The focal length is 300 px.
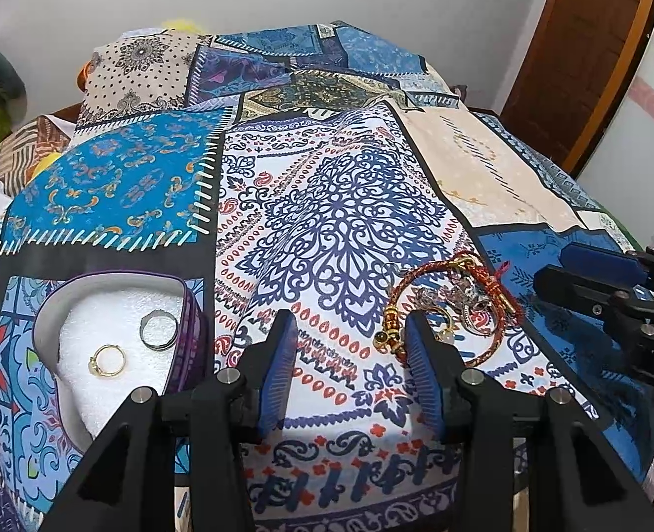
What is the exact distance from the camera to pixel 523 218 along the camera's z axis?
0.610ft

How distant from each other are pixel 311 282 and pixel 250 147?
173 millimetres

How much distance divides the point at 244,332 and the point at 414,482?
0.297 feet

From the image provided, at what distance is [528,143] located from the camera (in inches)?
63.43

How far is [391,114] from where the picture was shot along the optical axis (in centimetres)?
25.7

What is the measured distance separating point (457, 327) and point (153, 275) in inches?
5.93

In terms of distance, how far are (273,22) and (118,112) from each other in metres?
1.084

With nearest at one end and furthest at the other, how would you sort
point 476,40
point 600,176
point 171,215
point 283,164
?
point 171,215, point 283,164, point 600,176, point 476,40

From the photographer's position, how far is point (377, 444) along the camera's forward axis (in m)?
0.091

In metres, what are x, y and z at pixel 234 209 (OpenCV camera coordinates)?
(-0.069, -0.041, 0.216)

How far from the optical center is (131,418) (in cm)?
6.0

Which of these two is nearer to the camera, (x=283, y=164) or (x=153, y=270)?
(x=153, y=270)

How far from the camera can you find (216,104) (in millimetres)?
364

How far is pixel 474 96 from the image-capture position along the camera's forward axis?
1.728 metres

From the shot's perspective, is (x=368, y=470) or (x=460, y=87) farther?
(x=460, y=87)

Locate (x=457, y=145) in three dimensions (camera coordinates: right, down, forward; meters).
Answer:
(0.141, -0.129, 0.288)

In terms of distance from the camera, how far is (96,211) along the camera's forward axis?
0.617 feet

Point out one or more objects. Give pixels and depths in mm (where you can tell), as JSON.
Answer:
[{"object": "red braided bracelet", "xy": [413, 277]}, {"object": "dark ring", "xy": [158, 323]}, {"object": "purple-rimmed tray", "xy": [104, 319], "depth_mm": 129}, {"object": "bed", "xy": [341, 201], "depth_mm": 171}, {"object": "gold ring", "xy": [108, 359]}]
